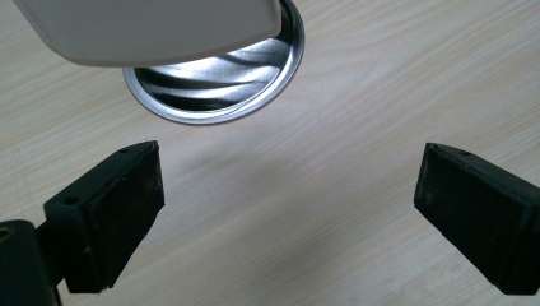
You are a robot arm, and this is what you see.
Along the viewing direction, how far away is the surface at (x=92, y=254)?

~62mm

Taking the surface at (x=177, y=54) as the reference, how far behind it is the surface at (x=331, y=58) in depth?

~85mm

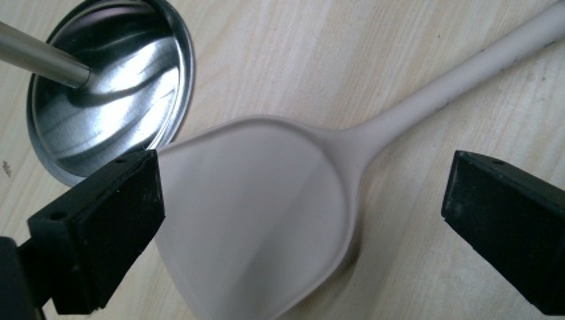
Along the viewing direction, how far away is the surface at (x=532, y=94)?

~136mm

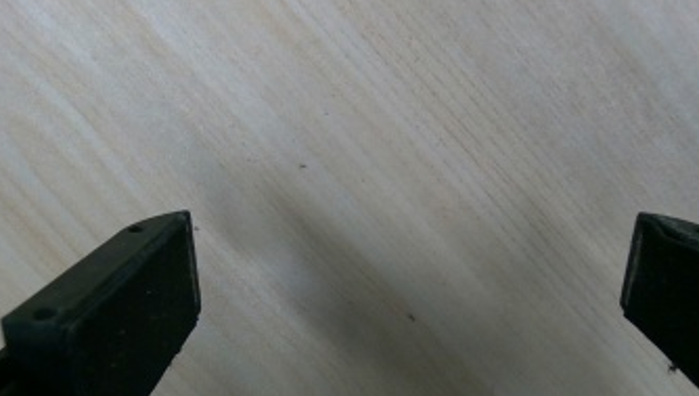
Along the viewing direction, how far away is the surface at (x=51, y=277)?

~126mm

